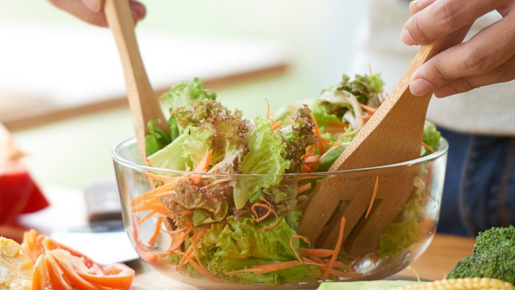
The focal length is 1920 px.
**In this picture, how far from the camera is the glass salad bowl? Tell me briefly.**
Roughly 1118 millimetres.

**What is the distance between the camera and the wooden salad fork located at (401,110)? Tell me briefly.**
1122 millimetres.

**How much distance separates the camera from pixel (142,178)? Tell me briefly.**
I'd estimate 1157 millimetres.

